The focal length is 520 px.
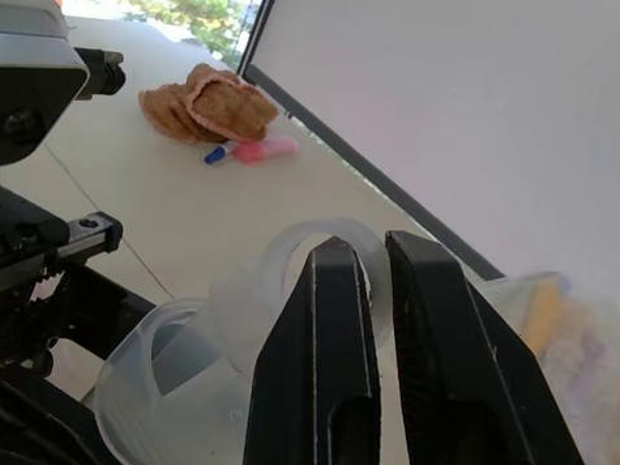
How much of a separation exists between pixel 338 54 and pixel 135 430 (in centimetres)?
84.3

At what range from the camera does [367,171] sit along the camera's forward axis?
869mm

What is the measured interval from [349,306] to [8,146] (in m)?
0.108

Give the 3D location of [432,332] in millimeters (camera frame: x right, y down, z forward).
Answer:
(16, 13, 67)

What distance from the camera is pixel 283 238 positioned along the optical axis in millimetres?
121

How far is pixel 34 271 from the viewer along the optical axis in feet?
0.462

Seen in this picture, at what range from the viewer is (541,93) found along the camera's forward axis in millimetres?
689

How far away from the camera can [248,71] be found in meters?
1.035

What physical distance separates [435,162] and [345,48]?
0.250 m

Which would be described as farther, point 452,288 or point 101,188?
point 101,188

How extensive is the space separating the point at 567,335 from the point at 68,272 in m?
0.434

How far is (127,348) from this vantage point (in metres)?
0.116

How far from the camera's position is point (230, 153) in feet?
2.112

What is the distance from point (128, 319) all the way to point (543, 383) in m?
0.120

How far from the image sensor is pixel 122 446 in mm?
105

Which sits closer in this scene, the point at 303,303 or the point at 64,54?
the point at 303,303

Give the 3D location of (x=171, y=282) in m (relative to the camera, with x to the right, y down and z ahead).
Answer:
(-0.115, 0.042, 0.429)

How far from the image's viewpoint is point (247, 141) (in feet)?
2.121

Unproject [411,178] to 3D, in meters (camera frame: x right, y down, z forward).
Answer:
(0.159, -0.085, 0.818)

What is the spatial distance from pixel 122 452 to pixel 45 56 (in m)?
0.088

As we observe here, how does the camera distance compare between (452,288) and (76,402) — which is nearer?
(452,288)

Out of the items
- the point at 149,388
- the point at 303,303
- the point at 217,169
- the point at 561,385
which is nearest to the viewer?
the point at 303,303

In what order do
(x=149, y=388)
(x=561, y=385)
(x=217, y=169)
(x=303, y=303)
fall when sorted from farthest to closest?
(x=217, y=169) > (x=561, y=385) > (x=149, y=388) > (x=303, y=303)
